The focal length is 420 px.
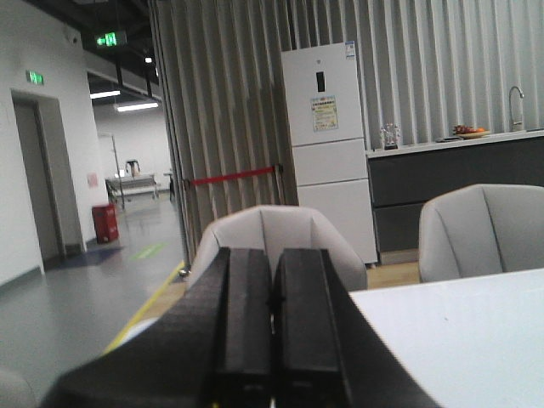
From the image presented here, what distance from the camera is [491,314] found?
729 millimetres

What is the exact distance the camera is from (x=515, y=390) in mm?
518

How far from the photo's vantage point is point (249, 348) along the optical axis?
7.8 cm

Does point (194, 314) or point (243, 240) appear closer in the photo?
point (194, 314)

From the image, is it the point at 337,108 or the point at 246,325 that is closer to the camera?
the point at 246,325

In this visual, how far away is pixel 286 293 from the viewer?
3.68 inches

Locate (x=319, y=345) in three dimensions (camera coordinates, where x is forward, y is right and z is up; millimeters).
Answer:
(78, 9, -30)

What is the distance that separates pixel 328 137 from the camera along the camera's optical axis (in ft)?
9.856

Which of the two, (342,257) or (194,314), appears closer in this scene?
(194,314)

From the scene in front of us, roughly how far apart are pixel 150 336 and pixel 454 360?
63.9cm

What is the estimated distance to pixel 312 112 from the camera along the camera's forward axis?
2.995 m

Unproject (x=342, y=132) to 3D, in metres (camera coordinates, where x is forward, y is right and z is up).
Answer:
(2.995, 0.499, 0.380)

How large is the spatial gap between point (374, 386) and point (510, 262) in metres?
1.163

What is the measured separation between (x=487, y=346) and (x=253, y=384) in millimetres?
679

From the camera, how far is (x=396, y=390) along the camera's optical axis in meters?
0.068

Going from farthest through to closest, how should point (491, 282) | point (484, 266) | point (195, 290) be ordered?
point (484, 266)
point (491, 282)
point (195, 290)

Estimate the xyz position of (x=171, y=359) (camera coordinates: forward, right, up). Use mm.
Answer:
(70, -17, -29)

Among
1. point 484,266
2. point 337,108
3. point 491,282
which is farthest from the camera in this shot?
point 337,108

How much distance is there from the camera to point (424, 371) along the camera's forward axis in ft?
1.928

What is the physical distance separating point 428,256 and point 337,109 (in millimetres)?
2095

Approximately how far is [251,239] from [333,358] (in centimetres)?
111.2

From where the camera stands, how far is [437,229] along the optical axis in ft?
3.490

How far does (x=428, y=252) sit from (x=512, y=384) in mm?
504
